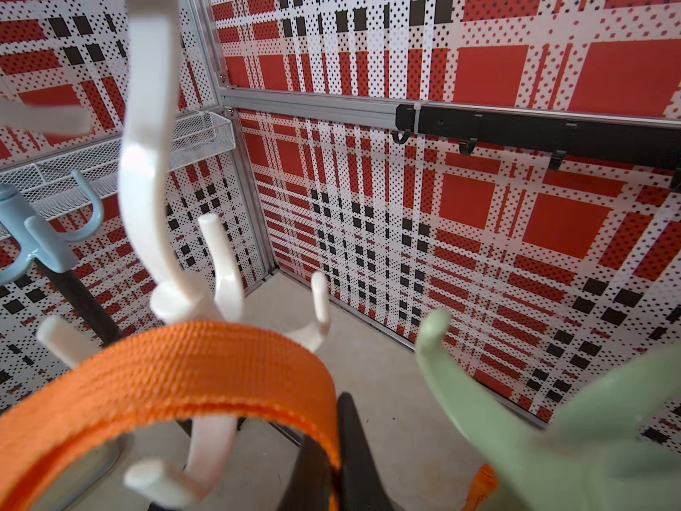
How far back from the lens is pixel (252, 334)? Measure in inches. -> 2.9 inches.
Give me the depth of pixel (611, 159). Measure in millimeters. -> 266 millimeters.
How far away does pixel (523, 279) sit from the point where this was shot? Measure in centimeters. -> 43.0 centimeters.
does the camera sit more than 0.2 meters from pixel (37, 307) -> Yes.
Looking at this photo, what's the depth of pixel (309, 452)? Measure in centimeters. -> 7.1 centimeters.
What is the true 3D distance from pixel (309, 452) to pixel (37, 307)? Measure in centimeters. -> 67.5 centimeters.
